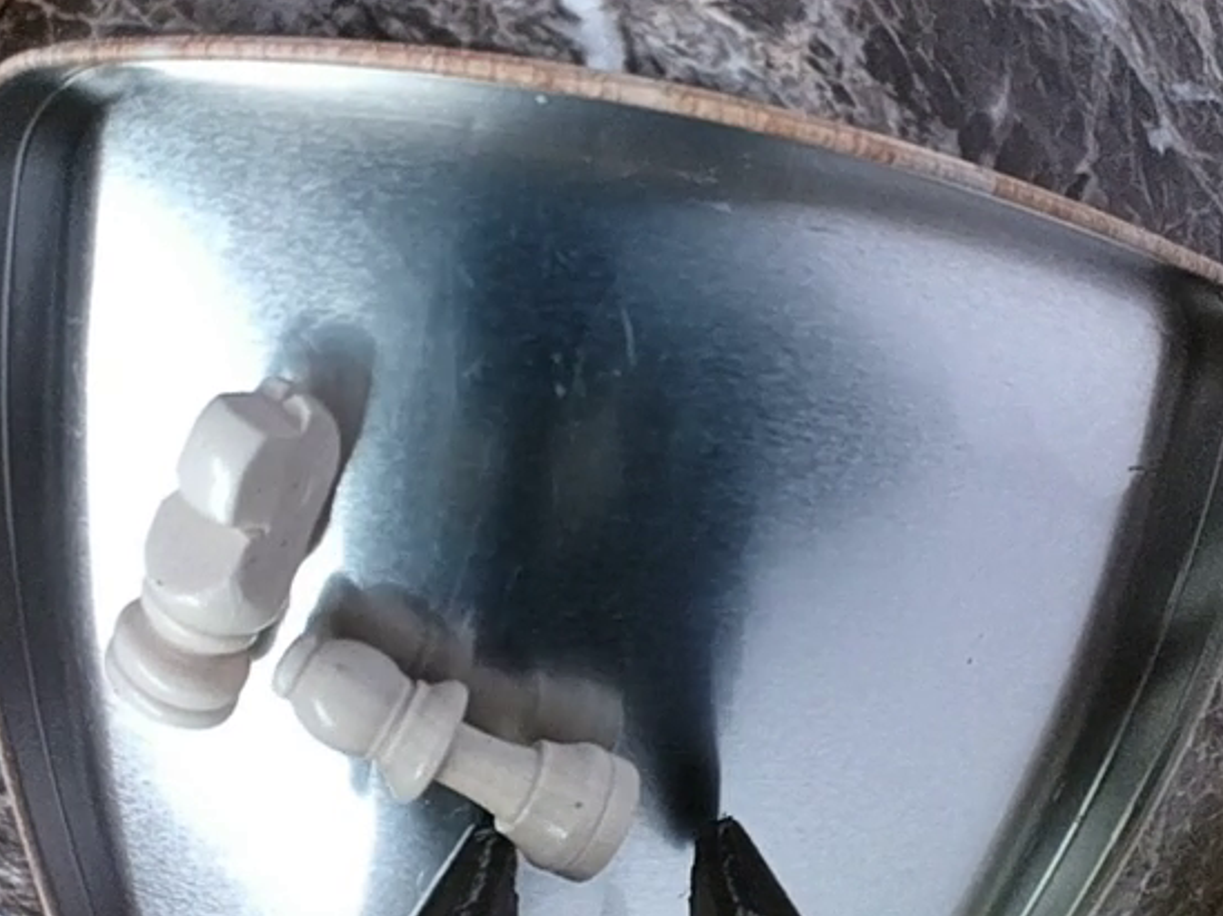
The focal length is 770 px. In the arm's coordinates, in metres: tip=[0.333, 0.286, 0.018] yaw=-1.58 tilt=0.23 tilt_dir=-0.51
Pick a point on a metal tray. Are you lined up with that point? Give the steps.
Metal tray: at (811, 433)
Going straight down, the gripper lands at: (600, 839)
Offset right in the picture ≈ 0.024 m
Offset up in the picture ≈ 0.056 m
Picture right, in the arm's axes = (cos(yaw), sin(yaw)) = (cos(-1.58), sin(-1.58)) = (-0.009, -1.000)
Picture up, in the arm's axes = (-sin(yaw), cos(yaw)) = (1.000, -0.009)
Move = offset right × picture right + offset up × picture up = 0.024 × (-0.009, -1.000) + 0.056 × (1.000, -0.009) = (0.056, -0.025) m
New position = tip + move = (0.333, 0.286) + (0.056, -0.025) = (0.389, 0.261) m
Length of the move = √(0.056² + (-0.025)²) = 0.061 m
Lined up (within 0.02 m)? 0.061 ≥ 0.02, so no
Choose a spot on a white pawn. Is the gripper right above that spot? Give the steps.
White pawn: at (564, 801)
Going straight down, the gripper lands at: (600, 839)
Offset right in the picture ≈ -0.005 m
Offset up in the picture ≈ 0.018 m
Picture right, in the arm's axes = (cos(yaw), sin(yaw)) = (cos(-1.58), sin(-1.58)) = (-0.009, -1.000)
Picture up, in the arm's axes = (-sin(yaw), cos(yaw)) = (1.000, -0.009)
Move = offset right × picture right + offset up × picture up = -0.005 × (-0.009, -1.000) + 0.018 × (1.000, -0.009) = (0.018, 0.005) m
New position = tip + move = (0.333, 0.286) + (0.018, 0.005) = (0.351, 0.291) m
Length of the move = √(0.018² + 0.005²) = 0.019 m
Lined up (within 0.02 m)? 0.019 < 0.02, so yes
